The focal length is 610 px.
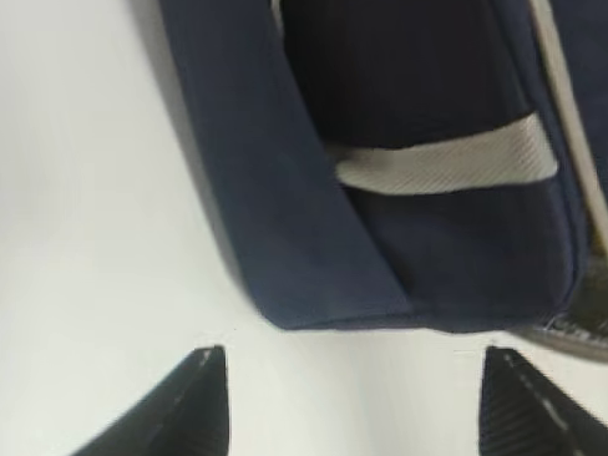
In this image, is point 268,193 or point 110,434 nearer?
point 110,434

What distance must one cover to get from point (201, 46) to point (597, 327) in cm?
21.8

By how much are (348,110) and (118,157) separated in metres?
0.128

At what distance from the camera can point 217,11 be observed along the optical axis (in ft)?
0.864

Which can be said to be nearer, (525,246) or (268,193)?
(525,246)

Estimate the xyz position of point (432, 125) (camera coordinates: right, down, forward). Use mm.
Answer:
(43, -34, 204)

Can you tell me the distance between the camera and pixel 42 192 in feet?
0.934

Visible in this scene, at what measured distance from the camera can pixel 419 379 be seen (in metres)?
0.394

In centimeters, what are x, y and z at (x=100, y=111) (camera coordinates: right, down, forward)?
(-9.7, -5.6, 30.1)

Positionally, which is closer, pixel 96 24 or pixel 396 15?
pixel 396 15

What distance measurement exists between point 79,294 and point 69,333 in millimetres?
18

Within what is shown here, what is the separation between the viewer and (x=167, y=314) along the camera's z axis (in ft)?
1.014

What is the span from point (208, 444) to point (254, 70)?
179 millimetres

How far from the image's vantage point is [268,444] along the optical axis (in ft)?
1.094

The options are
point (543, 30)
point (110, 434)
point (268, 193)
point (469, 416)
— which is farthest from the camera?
point (469, 416)

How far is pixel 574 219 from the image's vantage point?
0.628 feet

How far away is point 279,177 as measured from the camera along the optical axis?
0.263m

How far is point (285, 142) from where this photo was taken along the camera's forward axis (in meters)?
0.251

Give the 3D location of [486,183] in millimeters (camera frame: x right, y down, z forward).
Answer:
(59, -14, 195)

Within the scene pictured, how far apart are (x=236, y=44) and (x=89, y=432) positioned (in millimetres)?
186

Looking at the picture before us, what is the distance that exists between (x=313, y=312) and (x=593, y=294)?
0.128 metres

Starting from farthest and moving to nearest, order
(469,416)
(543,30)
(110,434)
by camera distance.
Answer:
1. (469,416)
2. (543,30)
3. (110,434)

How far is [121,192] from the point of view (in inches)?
11.89
